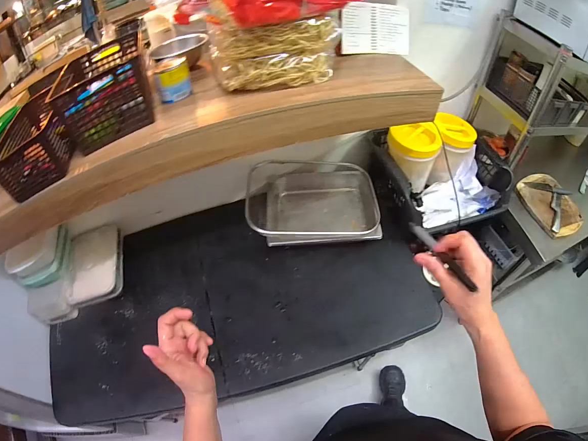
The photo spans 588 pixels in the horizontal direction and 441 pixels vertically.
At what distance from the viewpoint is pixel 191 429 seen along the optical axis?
322 millimetres

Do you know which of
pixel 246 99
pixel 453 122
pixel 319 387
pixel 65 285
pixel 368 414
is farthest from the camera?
pixel 319 387

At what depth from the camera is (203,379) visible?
13.20 inches

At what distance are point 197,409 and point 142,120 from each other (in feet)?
1.647

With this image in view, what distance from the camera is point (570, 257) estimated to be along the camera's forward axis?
148.0cm

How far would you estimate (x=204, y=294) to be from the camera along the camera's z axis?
83.8cm

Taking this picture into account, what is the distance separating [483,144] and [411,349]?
963 mm

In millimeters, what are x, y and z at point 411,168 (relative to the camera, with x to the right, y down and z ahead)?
(353, -167, 892)

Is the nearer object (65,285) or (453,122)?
(65,285)

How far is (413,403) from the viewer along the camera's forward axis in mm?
1193

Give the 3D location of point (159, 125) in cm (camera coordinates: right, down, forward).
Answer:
(-25.9, -18.8, 53.9)

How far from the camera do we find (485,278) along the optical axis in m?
0.312

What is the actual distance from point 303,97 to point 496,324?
0.516 m

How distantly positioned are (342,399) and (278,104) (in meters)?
1.283

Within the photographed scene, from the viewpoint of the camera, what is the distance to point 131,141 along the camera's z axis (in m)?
0.519

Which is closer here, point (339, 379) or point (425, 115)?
point (425, 115)

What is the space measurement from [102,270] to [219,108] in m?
0.614

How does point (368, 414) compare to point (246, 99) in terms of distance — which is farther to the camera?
point (246, 99)

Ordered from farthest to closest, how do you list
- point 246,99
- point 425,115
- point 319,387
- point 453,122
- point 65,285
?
point 319,387
point 453,122
point 65,285
point 425,115
point 246,99

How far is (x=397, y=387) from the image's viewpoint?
48.22 inches

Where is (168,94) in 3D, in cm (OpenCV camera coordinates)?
(-25.8, -26.3, 56.3)

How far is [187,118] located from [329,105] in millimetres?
278

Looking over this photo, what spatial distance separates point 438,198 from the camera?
3.245 ft
